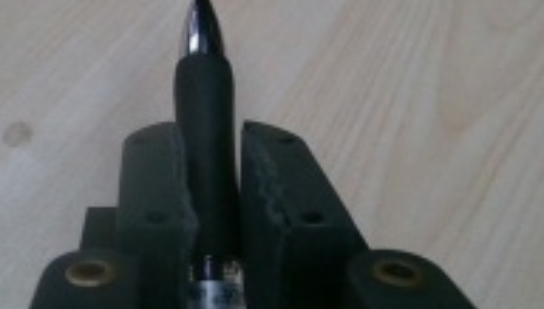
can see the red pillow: NO
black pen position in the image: (205, 86)
